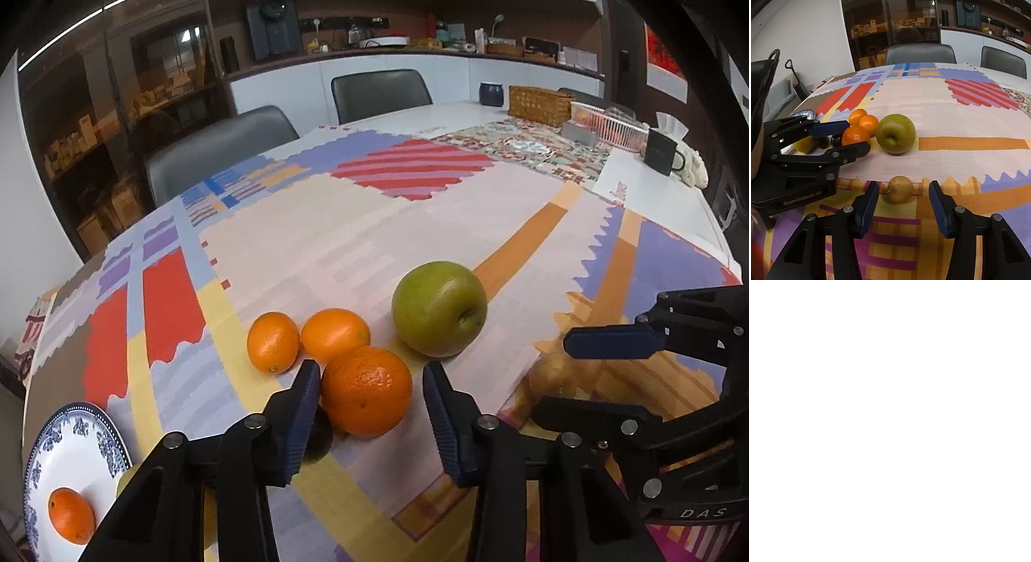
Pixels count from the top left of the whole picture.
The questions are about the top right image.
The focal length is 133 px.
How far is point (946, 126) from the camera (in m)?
0.199
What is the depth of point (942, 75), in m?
0.386
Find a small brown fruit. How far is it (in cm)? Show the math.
Position in the image: (900, 192)
Opposite edges: (887, 187), (913, 193)
Span in pixels = √((913 − 887)² + (193 − 187)²) = 27 px
Physical span ≈ 2.5 cm
Depth = focal length × physical span / span in pixels = 133 × 2.5 / 27 = 12.3 cm
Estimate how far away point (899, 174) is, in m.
0.151
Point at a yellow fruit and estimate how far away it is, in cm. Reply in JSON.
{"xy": [804, 144], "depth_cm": 17.4}
